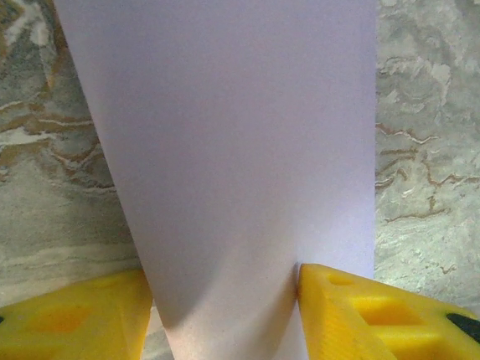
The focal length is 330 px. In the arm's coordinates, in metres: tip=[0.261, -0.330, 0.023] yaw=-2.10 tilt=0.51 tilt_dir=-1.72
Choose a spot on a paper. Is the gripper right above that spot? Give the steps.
Paper: at (225, 69)
Going straight down, the gripper lands at: (214, 275)
Offset right in the image ≈ 0.004 m
Offset up in the image ≈ 0.058 m
Image right, in the arm's axes = (cos(yaw), sin(yaw)) = (cos(-2.10), sin(-2.10)) = (-0.505, -0.863)
Image up, in the arm's axes = (-sin(yaw), cos(yaw)) = (0.863, -0.505)
Move = offset right * image right + offset up * image up = 0.004 * (-0.505, -0.863) + 0.058 * (0.863, -0.505) = (0.048, -0.033) m
New position = tip + move = (0.261, -0.330) + (0.048, -0.033) = (0.309, -0.363) m
Distance to move = sqrt(0.048^2 + (-0.033)^2) = 0.058 m
Lined up (within 0.02 m)? 0.058 >= 0.02, so no
